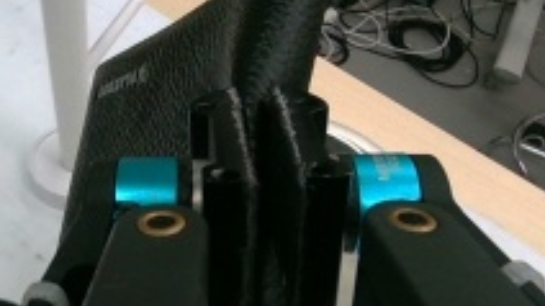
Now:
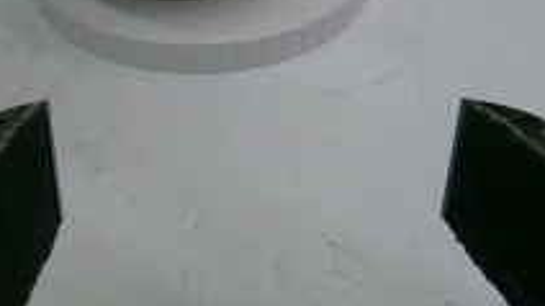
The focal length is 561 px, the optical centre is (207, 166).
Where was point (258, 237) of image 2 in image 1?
out of view
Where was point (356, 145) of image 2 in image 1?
out of view
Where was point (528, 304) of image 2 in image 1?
on the gripper
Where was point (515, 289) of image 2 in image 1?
on the gripper
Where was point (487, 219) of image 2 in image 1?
on the gripper
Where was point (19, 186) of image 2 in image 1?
on the gripper
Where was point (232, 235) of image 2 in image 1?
out of view
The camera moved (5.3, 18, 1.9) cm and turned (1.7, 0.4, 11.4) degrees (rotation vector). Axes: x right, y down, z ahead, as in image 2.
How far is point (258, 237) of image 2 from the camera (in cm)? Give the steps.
In image 1: out of view, so can't triangulate
Depth by eye ≈ 17.9 cm
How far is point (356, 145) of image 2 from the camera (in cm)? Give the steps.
In image 1: out of view, so can't triangulate
Depth by eye ≈ 20.4 cm
